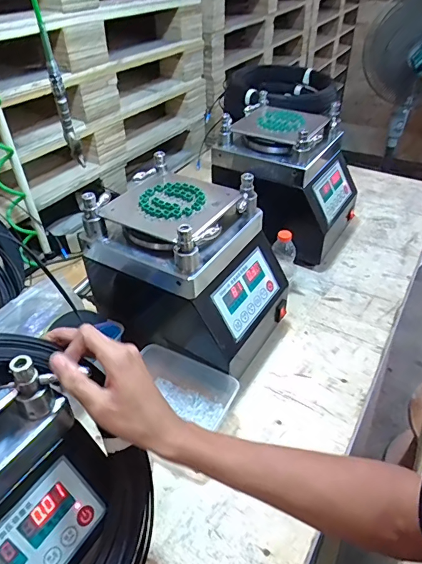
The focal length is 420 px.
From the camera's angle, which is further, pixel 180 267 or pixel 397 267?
pixel 397 267

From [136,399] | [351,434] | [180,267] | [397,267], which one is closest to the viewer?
[136,399]

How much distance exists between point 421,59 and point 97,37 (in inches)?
37.51

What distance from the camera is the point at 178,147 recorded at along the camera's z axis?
1.601m

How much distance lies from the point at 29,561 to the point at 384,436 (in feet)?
4.783

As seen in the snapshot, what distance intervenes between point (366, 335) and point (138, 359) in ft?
1.776

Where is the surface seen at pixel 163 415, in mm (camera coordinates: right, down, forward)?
(-46, 128, 407)

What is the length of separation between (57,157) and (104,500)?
3.003 ft

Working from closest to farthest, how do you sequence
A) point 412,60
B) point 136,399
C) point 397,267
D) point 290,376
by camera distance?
point 136,399, point 290,376, point 397,267, point 412,60

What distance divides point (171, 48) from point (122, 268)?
0.969 m

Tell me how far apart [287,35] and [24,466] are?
2207mm

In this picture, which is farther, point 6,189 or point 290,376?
point 6,189

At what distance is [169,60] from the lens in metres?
1.388

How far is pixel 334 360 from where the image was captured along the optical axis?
2.525ft

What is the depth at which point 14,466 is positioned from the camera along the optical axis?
15.90 inches

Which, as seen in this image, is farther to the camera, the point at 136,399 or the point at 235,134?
the point at 235,134

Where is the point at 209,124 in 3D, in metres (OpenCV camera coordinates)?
(-0.006, -0.561, 1.512)

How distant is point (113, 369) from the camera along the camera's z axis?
0.393m

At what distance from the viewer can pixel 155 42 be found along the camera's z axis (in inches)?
51.73

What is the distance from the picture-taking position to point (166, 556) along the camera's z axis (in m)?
0.533

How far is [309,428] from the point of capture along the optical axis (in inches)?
26.03

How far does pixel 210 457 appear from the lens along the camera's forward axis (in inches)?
15.84

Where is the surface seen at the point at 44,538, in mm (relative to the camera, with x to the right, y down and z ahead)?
(-163, 251, 415)
